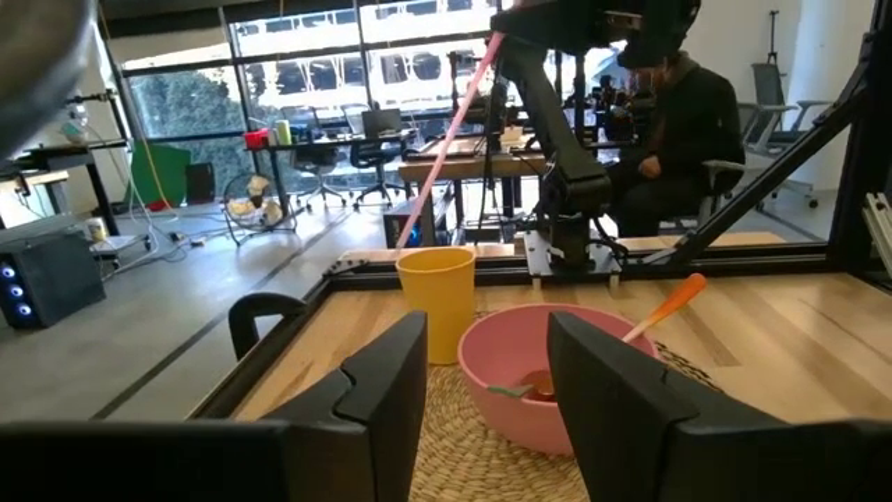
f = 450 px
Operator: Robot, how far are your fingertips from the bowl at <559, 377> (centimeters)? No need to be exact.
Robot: 2 centimeters
